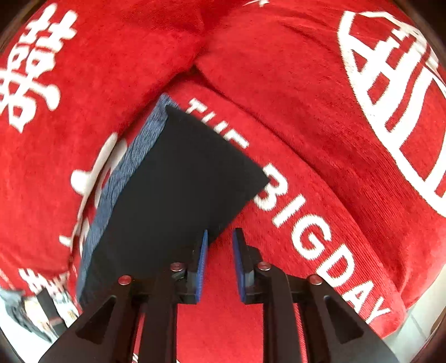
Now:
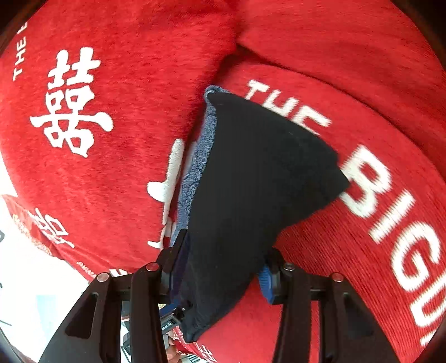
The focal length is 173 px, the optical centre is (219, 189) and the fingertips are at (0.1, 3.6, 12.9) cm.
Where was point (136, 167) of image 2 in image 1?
[66, 155]
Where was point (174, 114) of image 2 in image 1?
[118, 110]
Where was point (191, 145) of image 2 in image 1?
[120, 143]
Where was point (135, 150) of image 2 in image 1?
[70, 137]
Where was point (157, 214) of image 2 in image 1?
[74, 208]
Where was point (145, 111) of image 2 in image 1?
[94, 99]
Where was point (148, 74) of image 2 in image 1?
[111, 64]
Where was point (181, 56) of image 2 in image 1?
[145, 59]
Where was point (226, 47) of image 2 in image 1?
[185, 65]
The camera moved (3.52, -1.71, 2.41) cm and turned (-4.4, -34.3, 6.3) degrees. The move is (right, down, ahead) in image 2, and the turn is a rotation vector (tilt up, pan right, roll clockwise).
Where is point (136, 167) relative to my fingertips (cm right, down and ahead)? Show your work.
Same point in image 1: (66, 155)
Lens distortion: too large to triangulate
Depth ≈ 25.1 cm
Right of the camera ≈ -13.1 cm
Down from the camera ≈ -3.5 cm
Offset = (right, down, depth) − fingertips = (-13.1, -3.5, 25.1) − (0.1, 3.6, 12.9) = (-13.2, -7.1, 12.2) cm
If I closed now, would that point be between the fingertips? no
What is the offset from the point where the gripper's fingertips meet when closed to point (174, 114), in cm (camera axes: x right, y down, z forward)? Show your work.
Same point in image 1: (118, 110)
Lens distortion: too large to triangulate
Depth ≈ 19.6 cm
Right of the camera ≈ -5.6 cm
Down from the camera ≈ -9.5 cm
Offset = (right, down, depth) − fingertips = (-5.6, -9.5, 19.6) − (0.1, 3.6, 12.9) = (-5.7, -13.1, 6.7) cm
If I closed now, would that point be between the fingertips? no
